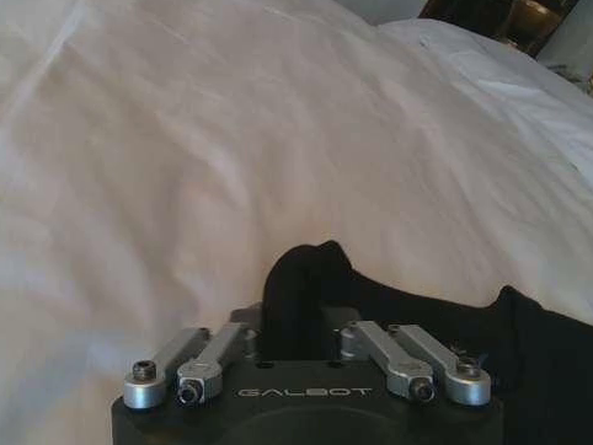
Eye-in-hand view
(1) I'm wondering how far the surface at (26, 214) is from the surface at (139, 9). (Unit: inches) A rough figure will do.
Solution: 13 inches
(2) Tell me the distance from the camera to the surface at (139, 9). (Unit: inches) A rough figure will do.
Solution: 18 inches
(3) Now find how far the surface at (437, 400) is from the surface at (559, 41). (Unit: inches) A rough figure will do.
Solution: 101 inches
